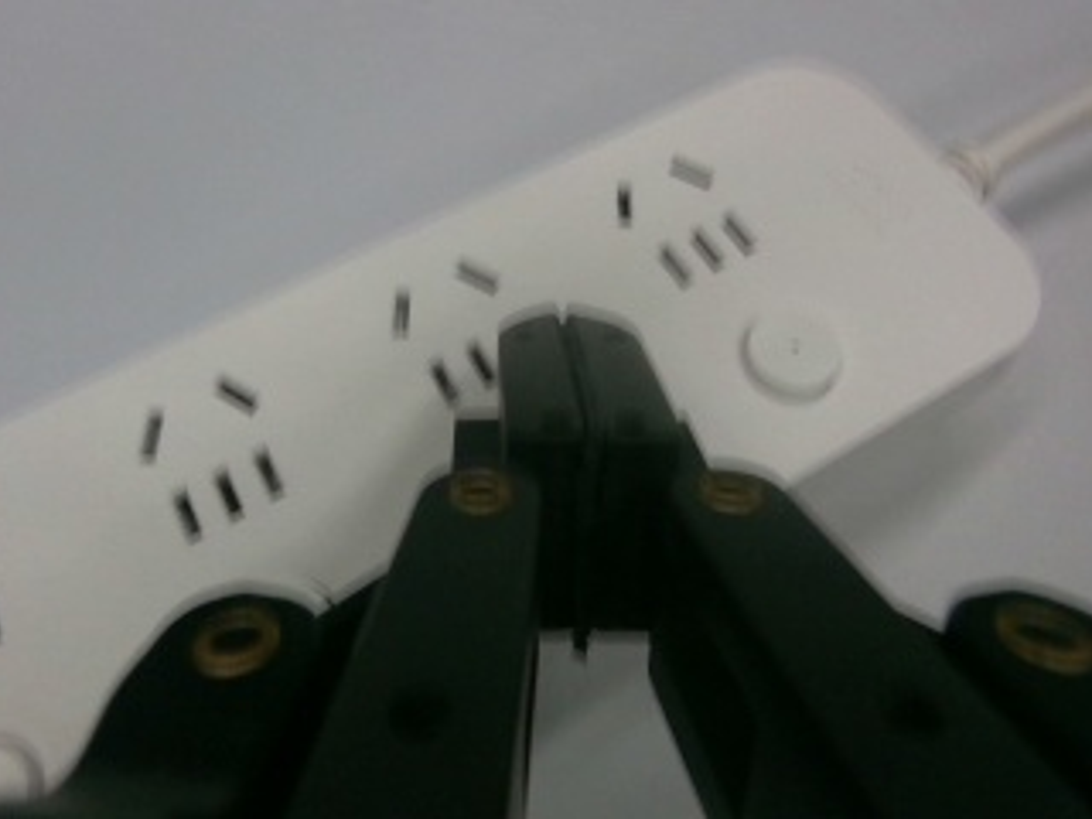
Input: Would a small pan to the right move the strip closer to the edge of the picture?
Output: Yes.
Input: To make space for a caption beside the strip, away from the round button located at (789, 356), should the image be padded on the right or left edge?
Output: Left.
